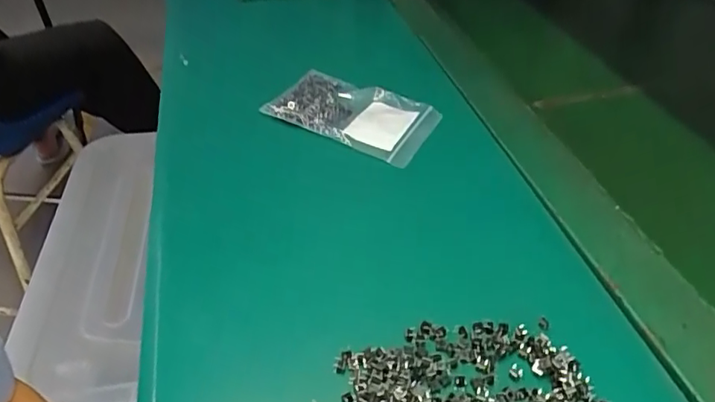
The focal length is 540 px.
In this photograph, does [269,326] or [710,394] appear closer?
[710,394]

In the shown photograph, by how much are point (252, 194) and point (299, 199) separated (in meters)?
0.080

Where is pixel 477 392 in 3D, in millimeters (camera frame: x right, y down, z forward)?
(67, 108, 305)

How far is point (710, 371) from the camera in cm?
31.7

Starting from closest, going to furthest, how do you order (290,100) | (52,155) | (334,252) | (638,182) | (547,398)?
(547,398) → (290,100) → (334,252) → (638,182) → (52,155)

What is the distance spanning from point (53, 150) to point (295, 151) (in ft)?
4.663

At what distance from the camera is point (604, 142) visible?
100.6cm

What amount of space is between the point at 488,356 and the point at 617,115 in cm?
75.3

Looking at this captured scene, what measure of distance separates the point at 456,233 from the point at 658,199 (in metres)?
0.769

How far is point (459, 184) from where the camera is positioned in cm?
51.0

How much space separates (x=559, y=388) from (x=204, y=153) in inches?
20.02

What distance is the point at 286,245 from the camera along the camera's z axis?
66.6cm

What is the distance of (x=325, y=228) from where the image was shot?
2.021 ft

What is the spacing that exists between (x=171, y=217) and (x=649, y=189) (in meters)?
0.938

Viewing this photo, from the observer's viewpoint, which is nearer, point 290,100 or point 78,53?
point 290,100

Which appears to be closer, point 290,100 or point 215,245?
point 290,100

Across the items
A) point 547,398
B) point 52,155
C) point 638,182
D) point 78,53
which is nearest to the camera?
point 547,398

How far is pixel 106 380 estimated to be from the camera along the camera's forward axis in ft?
2.276

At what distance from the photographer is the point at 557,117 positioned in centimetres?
92.3

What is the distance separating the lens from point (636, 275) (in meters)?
0.389

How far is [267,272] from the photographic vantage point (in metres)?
0.702

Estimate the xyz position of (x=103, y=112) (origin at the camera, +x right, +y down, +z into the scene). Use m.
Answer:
(-0.693, -0.243, 1.482)

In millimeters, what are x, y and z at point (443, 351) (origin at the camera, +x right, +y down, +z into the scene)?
(52, 90, 326)
